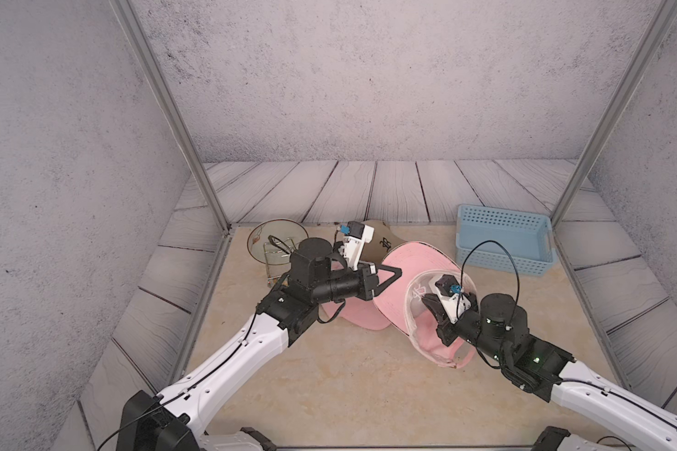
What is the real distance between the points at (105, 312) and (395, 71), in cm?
85.9
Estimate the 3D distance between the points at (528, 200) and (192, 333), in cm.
114.9
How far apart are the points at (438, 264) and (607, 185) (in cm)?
65.4
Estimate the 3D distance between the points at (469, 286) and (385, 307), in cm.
18.8
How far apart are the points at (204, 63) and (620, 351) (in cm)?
132.7
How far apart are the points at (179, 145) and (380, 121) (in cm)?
57.6
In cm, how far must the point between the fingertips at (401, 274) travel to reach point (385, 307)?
7.4
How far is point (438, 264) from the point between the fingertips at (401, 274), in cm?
7.8
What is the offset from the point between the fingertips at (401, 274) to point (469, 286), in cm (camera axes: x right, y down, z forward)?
14.6, 2.8, 3.2
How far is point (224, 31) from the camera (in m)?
0.811
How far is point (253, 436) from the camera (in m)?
0.668
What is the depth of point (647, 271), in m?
0.852
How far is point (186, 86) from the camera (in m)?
0.905
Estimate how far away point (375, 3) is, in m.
0.773
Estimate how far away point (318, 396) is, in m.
0.854
